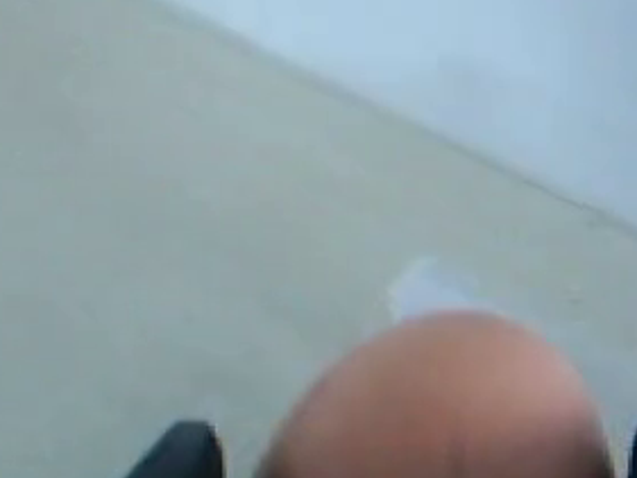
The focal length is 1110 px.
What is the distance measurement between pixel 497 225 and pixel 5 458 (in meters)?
0.226

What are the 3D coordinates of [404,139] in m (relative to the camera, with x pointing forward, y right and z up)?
(0.546, 0.042, 0.049)

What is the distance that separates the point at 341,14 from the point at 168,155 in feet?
0.360

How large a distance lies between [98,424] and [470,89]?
0.684 ft

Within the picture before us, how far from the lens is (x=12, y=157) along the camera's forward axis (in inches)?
21.78

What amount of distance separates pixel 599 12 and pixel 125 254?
229 millimetres

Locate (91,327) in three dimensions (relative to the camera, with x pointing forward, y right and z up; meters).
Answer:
(0.473, -0.092, -0.036)

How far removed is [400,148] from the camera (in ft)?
1.787

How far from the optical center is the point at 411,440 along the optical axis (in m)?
0.111

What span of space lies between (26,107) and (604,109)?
0.966 ft

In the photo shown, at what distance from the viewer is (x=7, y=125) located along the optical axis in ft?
1.871

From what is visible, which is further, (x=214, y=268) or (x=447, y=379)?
(x=214, y=268)

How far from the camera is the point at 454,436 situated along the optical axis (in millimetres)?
112

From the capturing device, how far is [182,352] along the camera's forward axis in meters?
0.461

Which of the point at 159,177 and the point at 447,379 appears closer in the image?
the point at 447,379

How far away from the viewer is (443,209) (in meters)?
0.513

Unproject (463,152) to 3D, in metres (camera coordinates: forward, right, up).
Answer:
(0.526, 0.069, 0.041)

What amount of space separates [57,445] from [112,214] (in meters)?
0.125

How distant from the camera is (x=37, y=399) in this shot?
0.448 meters

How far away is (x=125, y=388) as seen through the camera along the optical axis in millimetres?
449
